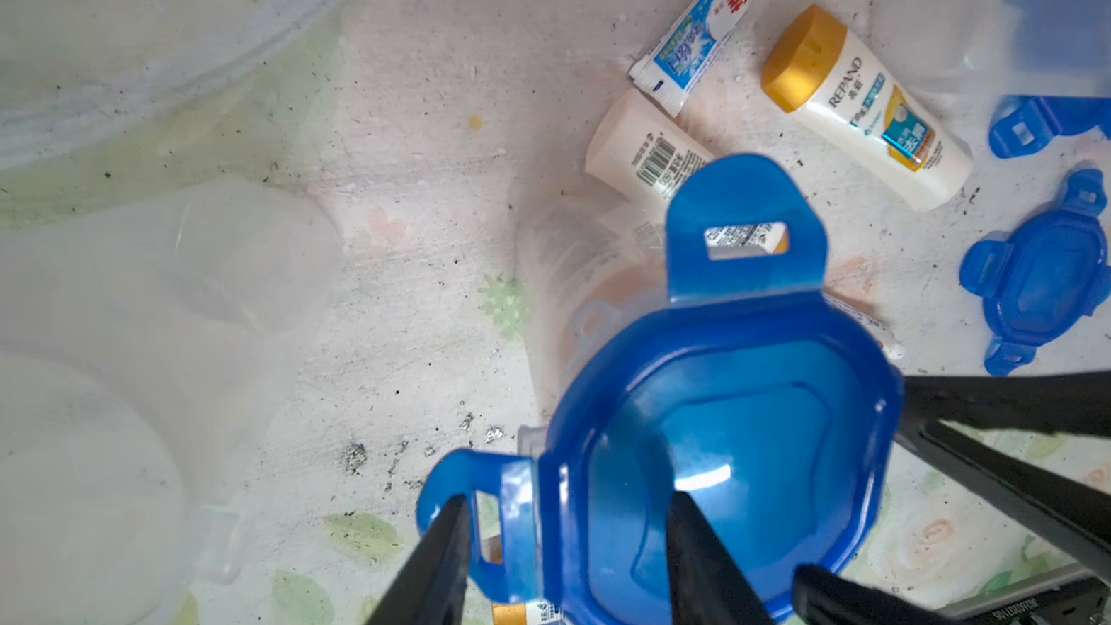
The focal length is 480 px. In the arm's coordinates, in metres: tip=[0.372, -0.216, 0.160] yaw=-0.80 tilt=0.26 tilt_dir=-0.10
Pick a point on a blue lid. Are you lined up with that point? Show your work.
Blue lid: pixel (1039, 274)
Where the gripper would land: (574, 523)
Gap right in the picture ≈ 0.324 m
Gap up in the picture ≈ -0.025 m (as if seen from straight overhead; perspective puts the point's pixel above the landing spot)
Picture right, in the arm's axes = (cos(yaw), sin(yaw)) = (cos(-0.80), sin(-0.80)) = (0.697, -0.717)
Picture up, in the arm's axes = (-sin(yaw), cos(yaw)) = (0.717, 0.697)
Move = gap right × picture right + gap up × picture up = 0.324 × (0.697, -0.717) + (-0.025) × (0.717, 0.697) = (0.208, -0.250) m
Target = tip + move = (0.372, -0.216) + (0.208, -0.250) = (0.580, -0.466) m
Length of the move = √(0.208² + (-0.250)²) = 0.325 m
Lined up (within 0.02 m)? 0.325 ≥ 0.02, so no
